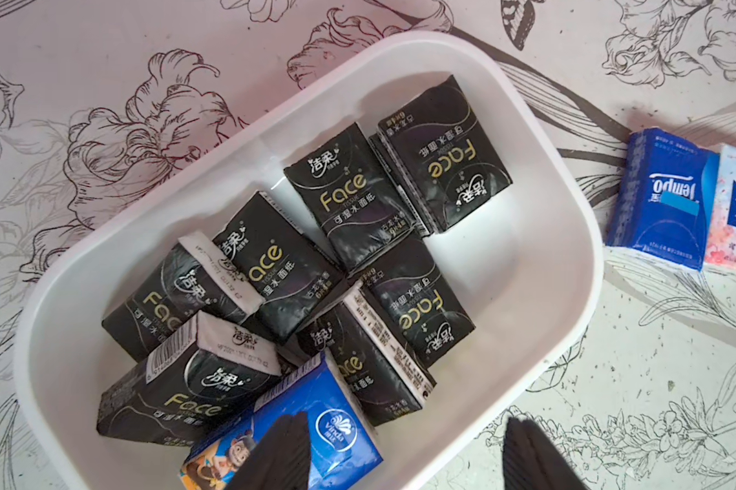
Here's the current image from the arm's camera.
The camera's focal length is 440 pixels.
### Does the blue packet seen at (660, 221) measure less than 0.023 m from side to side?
No

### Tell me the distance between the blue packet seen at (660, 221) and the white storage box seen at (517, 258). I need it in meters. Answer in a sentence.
Measured in 3D, the distance from the blue packet seen at (660, 221) to the white storage box seen at (517, 258) is 0.085 m.

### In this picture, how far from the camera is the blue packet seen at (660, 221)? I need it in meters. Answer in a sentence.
Looking through the camera, the blue packet seen at (660, 221) is about 0.257 m away.

